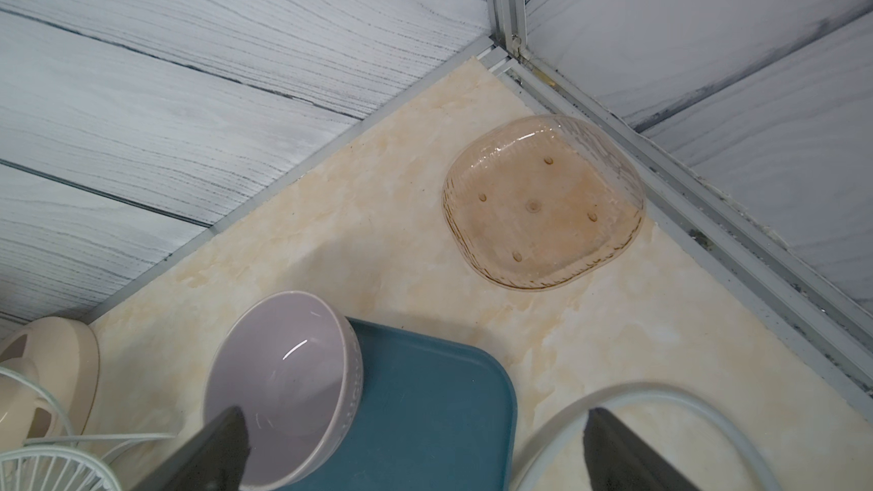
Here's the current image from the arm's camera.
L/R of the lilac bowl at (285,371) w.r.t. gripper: Left.
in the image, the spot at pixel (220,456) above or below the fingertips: Below.
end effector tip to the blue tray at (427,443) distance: 16.9 cm.
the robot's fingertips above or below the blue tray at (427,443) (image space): Above.
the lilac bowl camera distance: 27.1 cm.
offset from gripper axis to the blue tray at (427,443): 0.6 cm right and 14.9 cm down.
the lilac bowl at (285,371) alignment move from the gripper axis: 10.6 cm left and 13.9 cm down.
